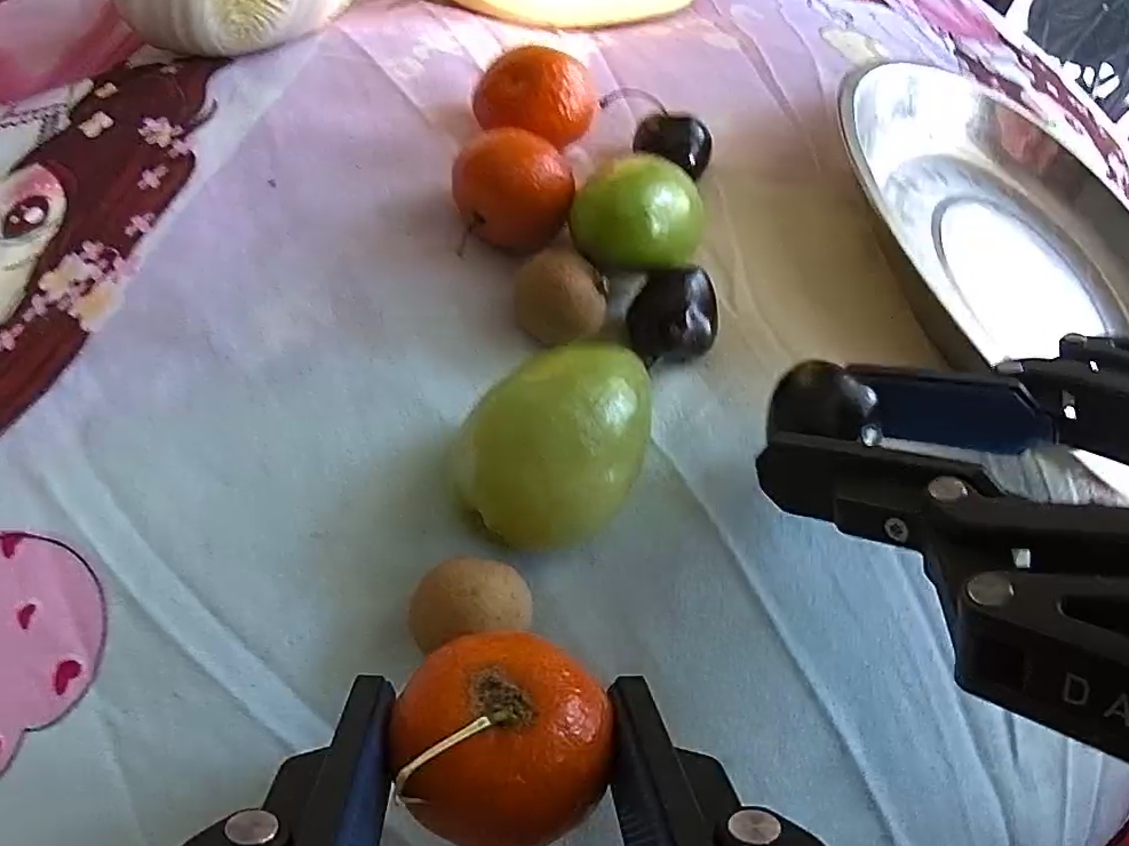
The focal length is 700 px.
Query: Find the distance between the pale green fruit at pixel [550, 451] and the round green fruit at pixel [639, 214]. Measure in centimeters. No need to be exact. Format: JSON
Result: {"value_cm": 8}
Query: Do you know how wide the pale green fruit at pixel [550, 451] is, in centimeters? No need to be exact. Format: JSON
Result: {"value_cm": 4}
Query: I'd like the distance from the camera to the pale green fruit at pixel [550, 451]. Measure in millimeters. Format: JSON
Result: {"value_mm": 141}
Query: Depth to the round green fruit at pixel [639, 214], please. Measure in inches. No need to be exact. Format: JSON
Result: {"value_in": 7}
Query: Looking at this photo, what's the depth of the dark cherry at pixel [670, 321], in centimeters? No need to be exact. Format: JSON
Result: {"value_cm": 18}
